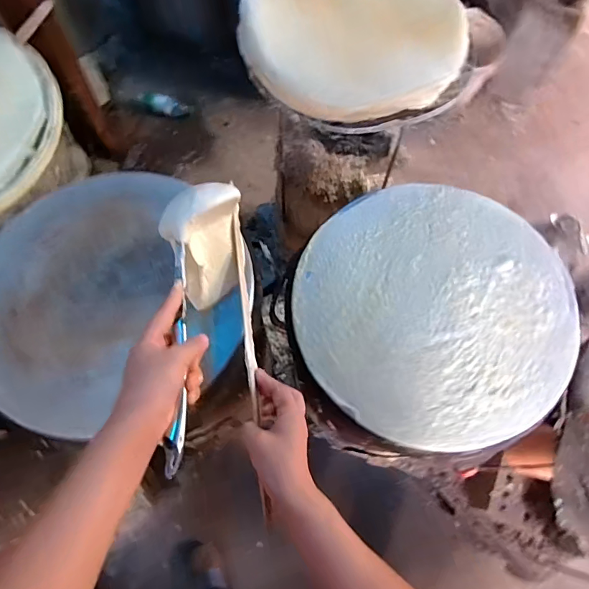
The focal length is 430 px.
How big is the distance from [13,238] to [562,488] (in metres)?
0.84

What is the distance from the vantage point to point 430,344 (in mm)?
560

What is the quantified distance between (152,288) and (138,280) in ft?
0.07

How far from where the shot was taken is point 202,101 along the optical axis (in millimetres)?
1759

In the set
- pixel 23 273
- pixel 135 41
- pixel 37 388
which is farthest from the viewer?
pixel 135 41

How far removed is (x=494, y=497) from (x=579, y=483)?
0.35 metres

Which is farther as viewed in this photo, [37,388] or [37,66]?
[37,66]

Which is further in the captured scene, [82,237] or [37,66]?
[37,66]

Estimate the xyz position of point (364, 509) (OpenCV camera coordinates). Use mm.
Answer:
(206, 637, 1224)

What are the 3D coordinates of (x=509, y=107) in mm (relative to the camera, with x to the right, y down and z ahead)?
(906, -776, 1874)

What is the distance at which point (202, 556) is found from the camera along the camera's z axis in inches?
45.91

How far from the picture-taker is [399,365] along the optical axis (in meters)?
0.55

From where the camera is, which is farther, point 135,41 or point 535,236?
point 135,41

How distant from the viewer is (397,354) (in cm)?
55.6

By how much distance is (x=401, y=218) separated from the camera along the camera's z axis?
2.089ft

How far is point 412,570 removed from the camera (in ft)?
3.86

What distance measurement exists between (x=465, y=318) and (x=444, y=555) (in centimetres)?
97.0

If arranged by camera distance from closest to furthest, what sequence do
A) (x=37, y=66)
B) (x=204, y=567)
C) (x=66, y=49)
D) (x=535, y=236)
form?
1. (x=535, y=236)
2. (x=37, y=66)
3. (x=204, y=567)
4. (x=66, y=49)

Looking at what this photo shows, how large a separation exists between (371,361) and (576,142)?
5.580 feet

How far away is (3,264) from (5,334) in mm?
100

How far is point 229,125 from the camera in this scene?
1.76 m

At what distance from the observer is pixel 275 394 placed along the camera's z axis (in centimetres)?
47.2

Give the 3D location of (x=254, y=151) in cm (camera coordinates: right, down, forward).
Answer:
(-16.1, -55.9, 173.4)
